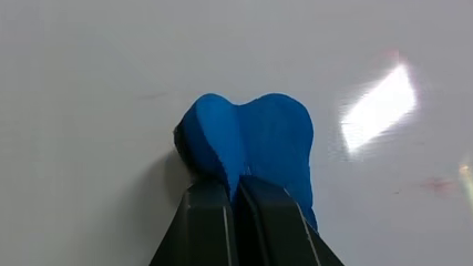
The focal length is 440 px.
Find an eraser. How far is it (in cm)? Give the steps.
Pixel: (252, 144)
Edge pixels: (186, 161), (309, 161)
Size in pixels = 309 - 186 = 123 px
Actual size ≈ 3.1 cm
Depth = focal length * actual size / size in pixels = 440 * 3.1 / 123 = 11.1 cm
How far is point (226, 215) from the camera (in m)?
0.073
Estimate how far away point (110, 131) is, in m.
0.122
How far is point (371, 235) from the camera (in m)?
0.111
